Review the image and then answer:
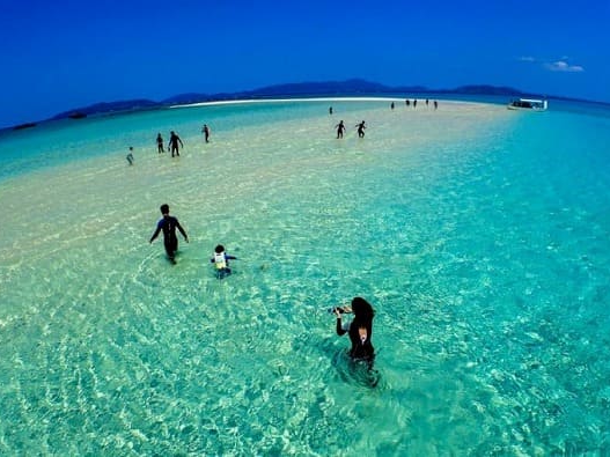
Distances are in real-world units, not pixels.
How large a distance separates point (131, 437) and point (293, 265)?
6.00 metres

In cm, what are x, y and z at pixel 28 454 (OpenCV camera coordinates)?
(-392, 320, 625)

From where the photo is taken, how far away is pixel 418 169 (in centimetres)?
2318

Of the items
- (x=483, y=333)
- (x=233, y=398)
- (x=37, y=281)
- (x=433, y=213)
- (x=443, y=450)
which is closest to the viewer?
(x=443, y=450)

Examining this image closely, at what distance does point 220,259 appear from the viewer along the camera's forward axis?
1074 cm

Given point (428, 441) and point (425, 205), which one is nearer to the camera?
point (428, 441)

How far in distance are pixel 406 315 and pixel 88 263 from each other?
907 cm

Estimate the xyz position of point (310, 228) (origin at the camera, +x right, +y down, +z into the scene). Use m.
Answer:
(0.19, 0.00, 14.35)

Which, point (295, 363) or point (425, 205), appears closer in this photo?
point (295, 363)

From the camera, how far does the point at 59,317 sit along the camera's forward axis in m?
9.80

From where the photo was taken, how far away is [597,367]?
7.29m

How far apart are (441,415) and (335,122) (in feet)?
159

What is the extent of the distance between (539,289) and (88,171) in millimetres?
27811

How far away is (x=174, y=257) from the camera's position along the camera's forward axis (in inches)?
484

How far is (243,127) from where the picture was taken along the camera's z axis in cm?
5135

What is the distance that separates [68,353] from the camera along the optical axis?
334 inches

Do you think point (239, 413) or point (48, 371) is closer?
point (239, 413)

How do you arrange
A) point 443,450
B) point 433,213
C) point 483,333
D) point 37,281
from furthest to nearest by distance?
point 433,213
point 37,281
point 483,333
point 443,450

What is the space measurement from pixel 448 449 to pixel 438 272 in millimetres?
5501

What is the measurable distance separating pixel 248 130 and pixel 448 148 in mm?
24513

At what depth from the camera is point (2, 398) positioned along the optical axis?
7.40m

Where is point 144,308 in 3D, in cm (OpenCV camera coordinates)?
(-361, 179, 988)

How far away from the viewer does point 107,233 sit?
1517 cm
